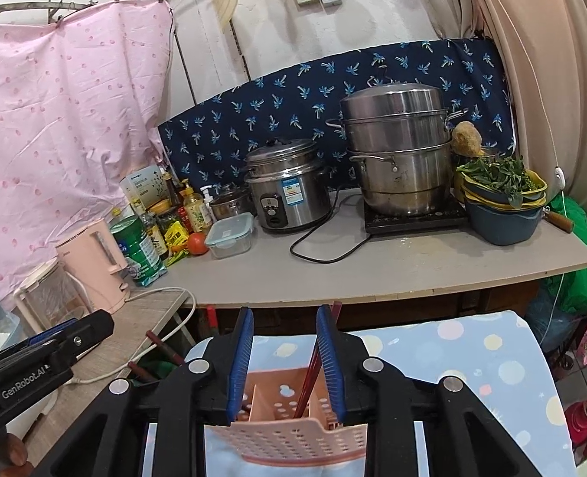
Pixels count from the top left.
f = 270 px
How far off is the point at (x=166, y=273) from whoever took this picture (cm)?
81.8 centimeters
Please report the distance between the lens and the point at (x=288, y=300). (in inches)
21.5 inches
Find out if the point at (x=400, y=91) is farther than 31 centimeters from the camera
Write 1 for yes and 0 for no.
1
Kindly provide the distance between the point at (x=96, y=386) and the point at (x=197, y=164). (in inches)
39.2 inches
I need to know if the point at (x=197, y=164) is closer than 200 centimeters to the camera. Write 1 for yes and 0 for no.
1
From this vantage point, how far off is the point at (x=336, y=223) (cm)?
82.1 centimeters
